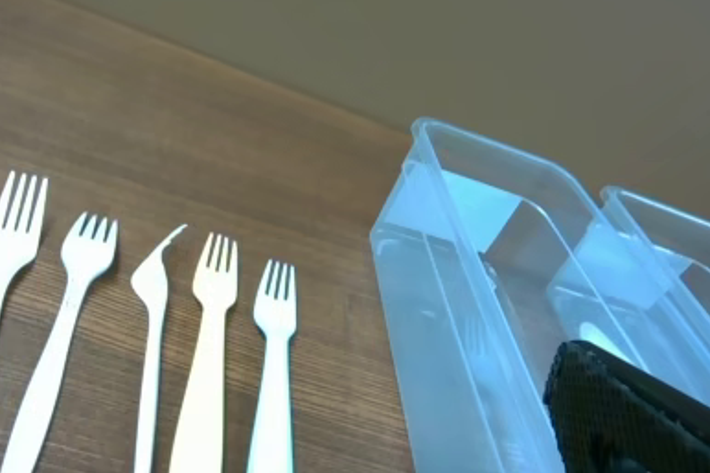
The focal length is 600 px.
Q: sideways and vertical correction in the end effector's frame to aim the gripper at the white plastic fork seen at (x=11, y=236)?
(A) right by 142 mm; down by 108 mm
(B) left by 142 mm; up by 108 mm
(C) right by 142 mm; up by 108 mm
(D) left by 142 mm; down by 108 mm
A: (D)
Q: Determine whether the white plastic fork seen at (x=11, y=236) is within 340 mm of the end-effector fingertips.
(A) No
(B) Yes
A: (B)
